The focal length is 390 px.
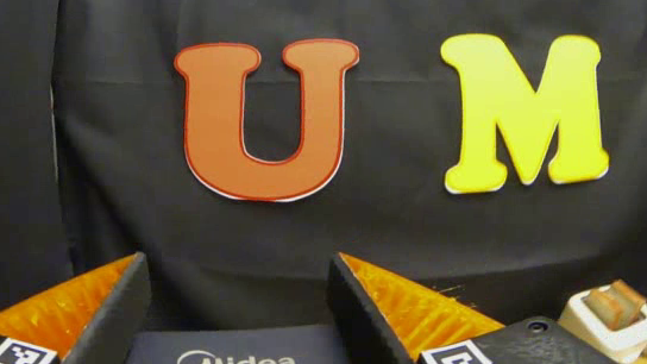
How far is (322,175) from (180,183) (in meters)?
0.248

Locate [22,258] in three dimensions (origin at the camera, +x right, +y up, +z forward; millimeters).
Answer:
(-537, -202, 533)

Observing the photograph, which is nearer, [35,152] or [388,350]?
[388,350]

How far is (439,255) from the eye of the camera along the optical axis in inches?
25.22

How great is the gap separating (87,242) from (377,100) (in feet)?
2.094

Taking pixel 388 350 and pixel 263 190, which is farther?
pixel 263 190

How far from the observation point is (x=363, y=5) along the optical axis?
1.941 feet

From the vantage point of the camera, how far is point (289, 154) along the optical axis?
0.626 metres

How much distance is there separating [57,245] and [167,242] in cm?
23.2

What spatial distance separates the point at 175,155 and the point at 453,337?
61.0cm

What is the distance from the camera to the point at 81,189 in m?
0.638

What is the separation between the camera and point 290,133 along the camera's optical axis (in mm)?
621

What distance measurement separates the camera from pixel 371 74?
1.993ft

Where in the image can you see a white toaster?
(610,320)

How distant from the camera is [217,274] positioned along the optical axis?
65.0cm

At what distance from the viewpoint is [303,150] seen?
24.51 inches

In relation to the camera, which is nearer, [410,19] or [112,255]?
[410,19]

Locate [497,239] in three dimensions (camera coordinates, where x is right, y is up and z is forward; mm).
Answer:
(316, -132, 635)
